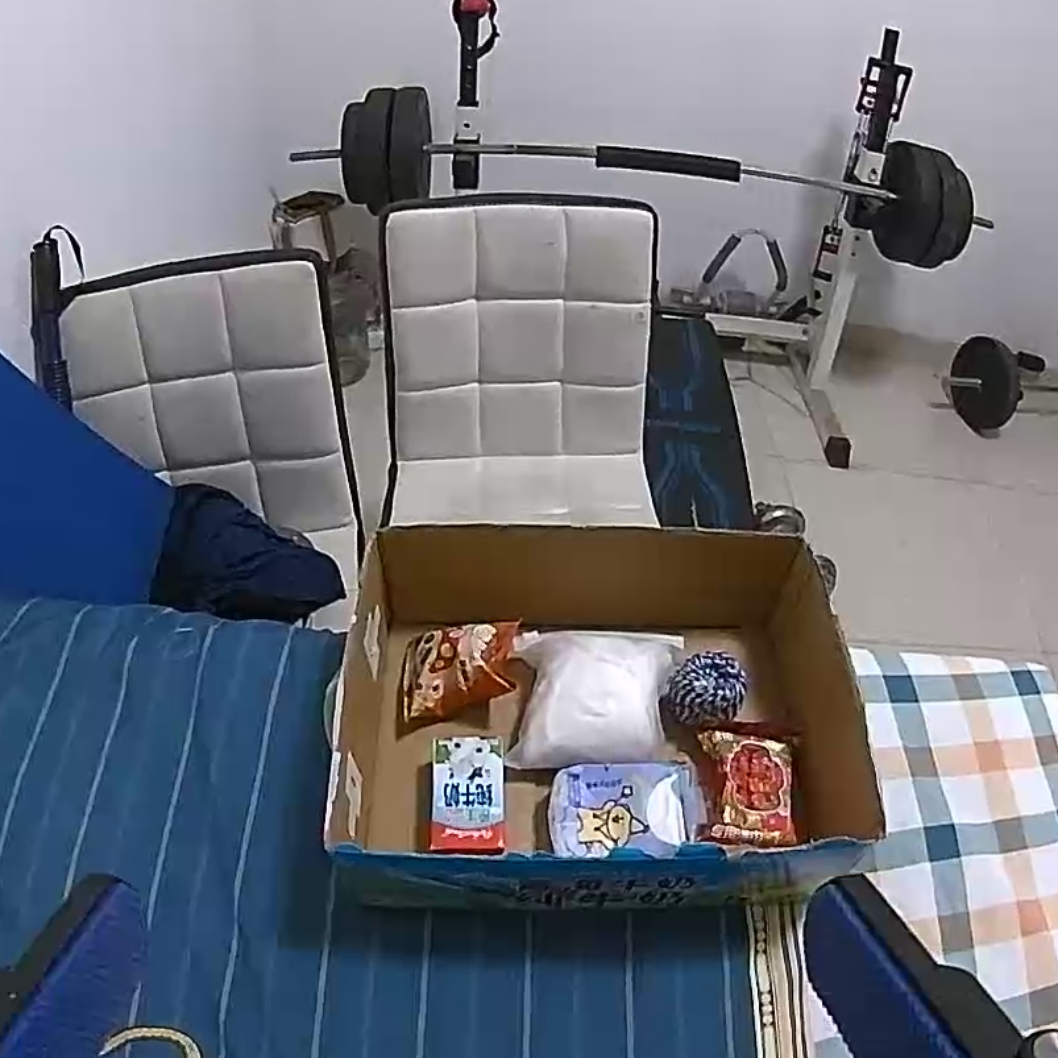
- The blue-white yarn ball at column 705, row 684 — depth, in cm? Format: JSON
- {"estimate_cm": 56.3}
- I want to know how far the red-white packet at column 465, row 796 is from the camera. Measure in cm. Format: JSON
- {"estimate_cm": 53.3}
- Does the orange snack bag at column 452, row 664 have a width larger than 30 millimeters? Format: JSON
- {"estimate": true}
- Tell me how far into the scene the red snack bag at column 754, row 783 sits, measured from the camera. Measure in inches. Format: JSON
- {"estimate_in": 21.1}
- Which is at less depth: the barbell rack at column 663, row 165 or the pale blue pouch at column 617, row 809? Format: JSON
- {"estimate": "pale blue pouch"}
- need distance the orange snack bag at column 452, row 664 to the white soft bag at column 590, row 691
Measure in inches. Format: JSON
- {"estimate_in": 4.0}
